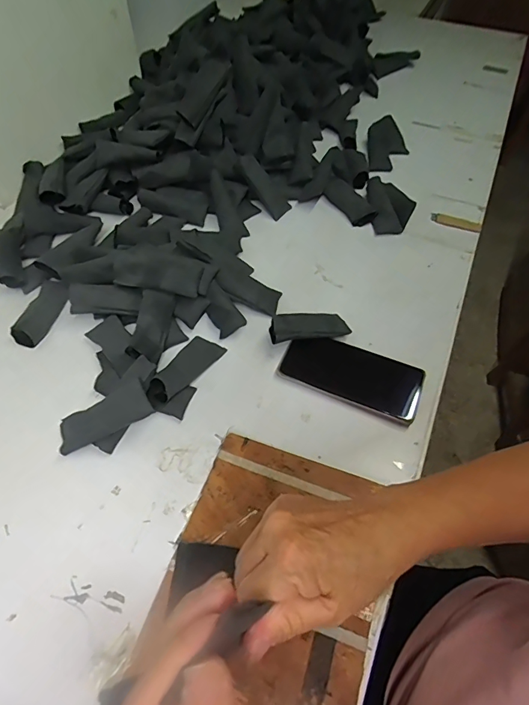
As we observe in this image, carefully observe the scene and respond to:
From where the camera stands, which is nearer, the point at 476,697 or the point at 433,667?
the point at 476,697

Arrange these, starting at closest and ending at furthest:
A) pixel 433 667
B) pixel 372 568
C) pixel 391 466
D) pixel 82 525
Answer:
pixel 372 568 → pixel 433 667 → pixel 82 525 → pixel 391 466

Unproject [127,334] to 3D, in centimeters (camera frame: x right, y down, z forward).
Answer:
(-16.4, -2.2, 50.7)

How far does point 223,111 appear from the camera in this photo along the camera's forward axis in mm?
655

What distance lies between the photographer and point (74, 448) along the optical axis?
1.431 ft

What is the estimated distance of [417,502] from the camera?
0.262 metres

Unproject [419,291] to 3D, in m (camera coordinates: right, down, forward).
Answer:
(0.210, -0.083, 0.572)

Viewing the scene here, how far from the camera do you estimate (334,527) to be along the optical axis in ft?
0.789

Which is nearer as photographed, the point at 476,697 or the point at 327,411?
the point at 476,697

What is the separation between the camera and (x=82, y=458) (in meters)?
0.433

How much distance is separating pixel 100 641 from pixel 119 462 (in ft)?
0.502

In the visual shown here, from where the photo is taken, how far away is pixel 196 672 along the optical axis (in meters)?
0.153

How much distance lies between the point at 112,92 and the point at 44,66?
14.8 cm

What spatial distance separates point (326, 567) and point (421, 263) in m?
0.514

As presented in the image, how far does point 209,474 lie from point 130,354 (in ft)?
0.541

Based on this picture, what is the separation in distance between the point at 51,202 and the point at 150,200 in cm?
14.4

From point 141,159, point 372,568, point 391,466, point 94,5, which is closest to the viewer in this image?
point 372,568

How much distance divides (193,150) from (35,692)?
0.668 meters

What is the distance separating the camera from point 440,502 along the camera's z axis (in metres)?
0.263

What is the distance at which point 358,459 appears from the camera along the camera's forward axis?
0.447m

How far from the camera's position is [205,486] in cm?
41.5

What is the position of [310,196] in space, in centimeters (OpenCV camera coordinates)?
(7.4, -25.2, 68.0)
